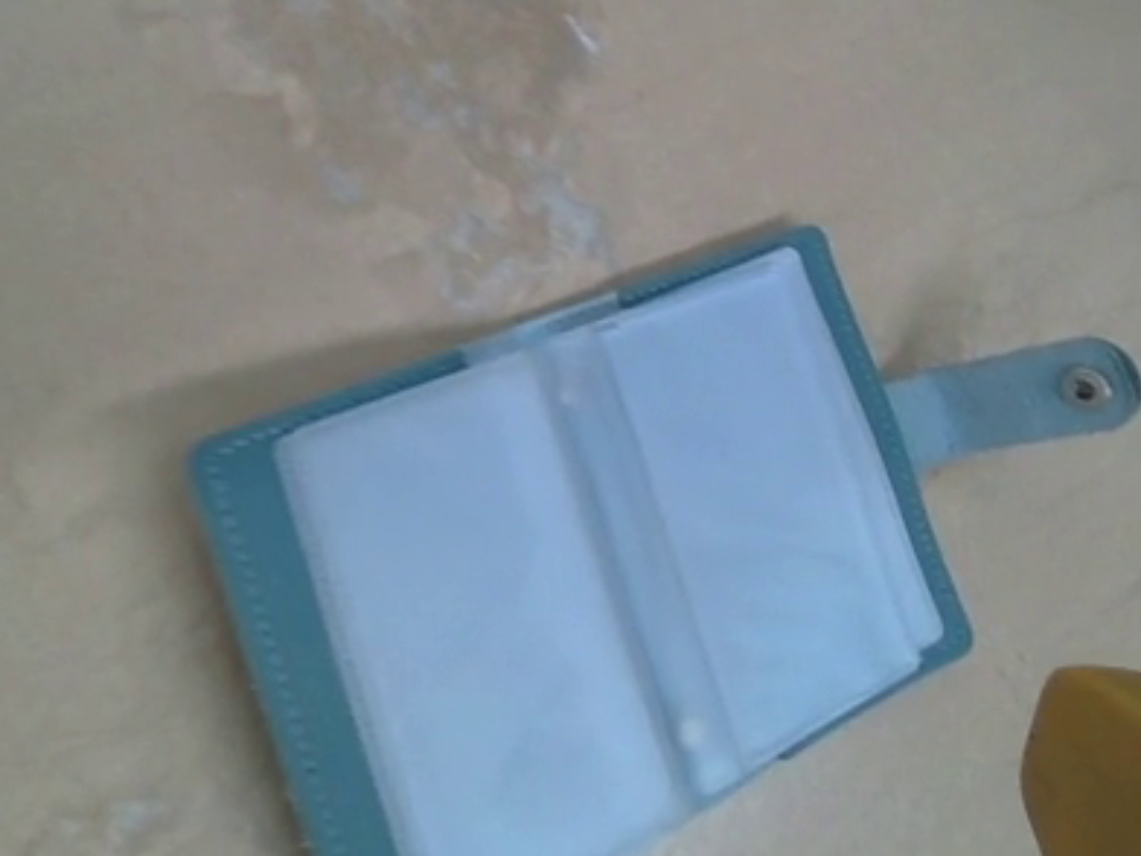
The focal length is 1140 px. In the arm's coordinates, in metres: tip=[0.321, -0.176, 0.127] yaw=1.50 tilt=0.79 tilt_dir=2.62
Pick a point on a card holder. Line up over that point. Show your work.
Card holder: at (589, 598)
Spot straight below the gripper: (186, 655)
Gap right in the image ≈ 0.073 m
Gap up in the image ≈ 0.010 m
Image right, in the arm's axes = (cos(yaw), sin(yaw)) = (cos(1.50), sin(1.50)) = (0.071, 0.997)
Image up, in the arm's axes = (-sin(yaw), cos(yaw)) = (-0.997, 0.071)
Move = gap right × image right + gap up × image up = 0.073 × (0.071, 0.997) + 0.010 × (-0.997, 0.071) = (-0.005, 0.073) m
New position = tip + move = (0.321, -0.176) + (-0.005, 0.073) = (0.316, -0.103) m
Distance to move = √((-0.005)² + 0.073²) = 0.073 m
Lined up to begin with (within 0.02 m)? 0.073 ≥ 0.02, so no
